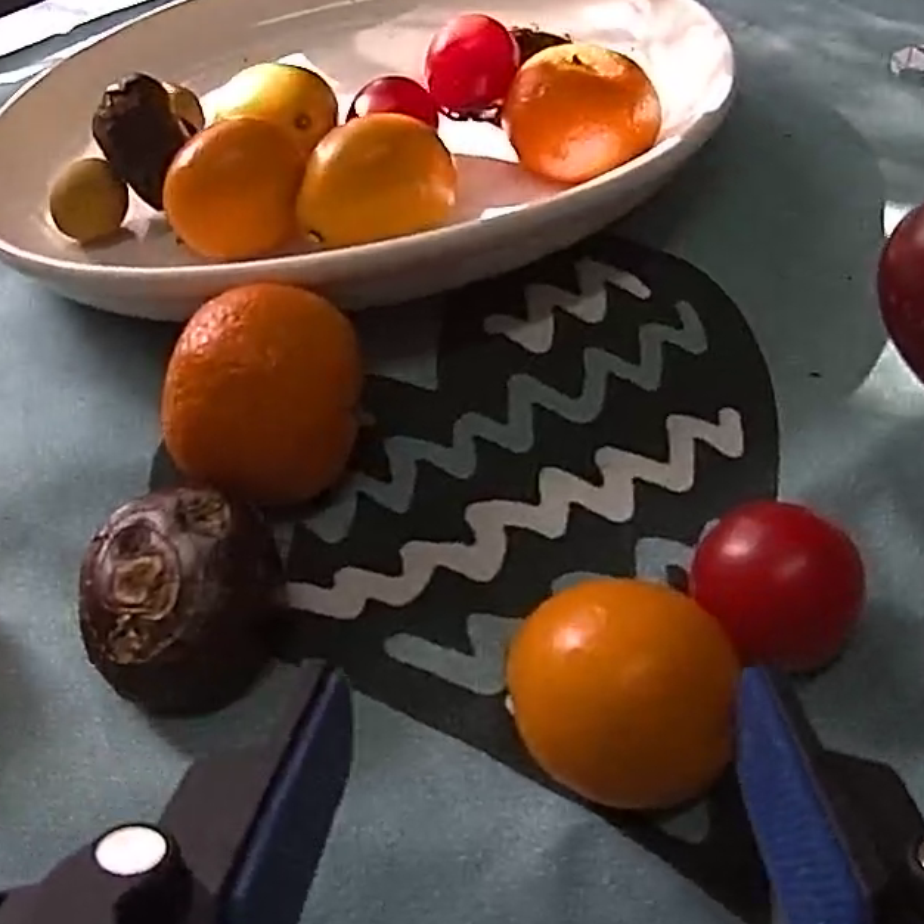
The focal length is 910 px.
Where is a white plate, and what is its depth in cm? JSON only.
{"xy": [362, 19], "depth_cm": 36.1}
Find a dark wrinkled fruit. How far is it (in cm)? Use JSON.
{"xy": [182, 579], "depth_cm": 15.1}
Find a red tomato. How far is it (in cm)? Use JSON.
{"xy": [780, 571], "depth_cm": 14.4}
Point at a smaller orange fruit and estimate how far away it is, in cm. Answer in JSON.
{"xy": [583, 105], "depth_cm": 23.5}
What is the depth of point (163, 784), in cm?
14.4
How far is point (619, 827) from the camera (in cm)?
13.8
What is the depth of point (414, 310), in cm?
22.7
